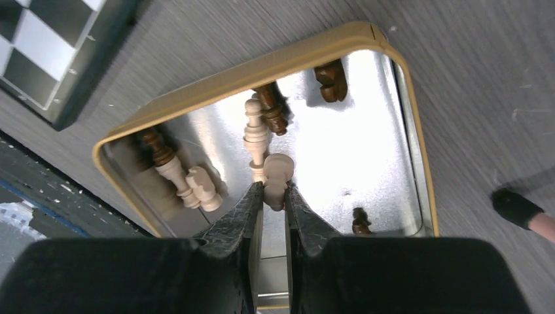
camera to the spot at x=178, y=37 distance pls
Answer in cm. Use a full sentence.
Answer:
The camera is separated from the spot at x=178, y=37 by 18.0 centimeters.
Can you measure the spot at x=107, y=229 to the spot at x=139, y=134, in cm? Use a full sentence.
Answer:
Going straight from the spot at x=107, y=229 to the spot at x=139, y=134 covers 16.2 centimeters.
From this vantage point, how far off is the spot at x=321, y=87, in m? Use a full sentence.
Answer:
The z-distance from the camera to the spot at x=321, y=87 is 0.166 meters.
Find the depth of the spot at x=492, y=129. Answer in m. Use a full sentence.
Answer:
The spot at x=492, y=129 sits 0.183 meters from the camera.
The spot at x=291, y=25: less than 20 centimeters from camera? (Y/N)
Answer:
Y.
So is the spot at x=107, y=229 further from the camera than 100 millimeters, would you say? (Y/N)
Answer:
Y.
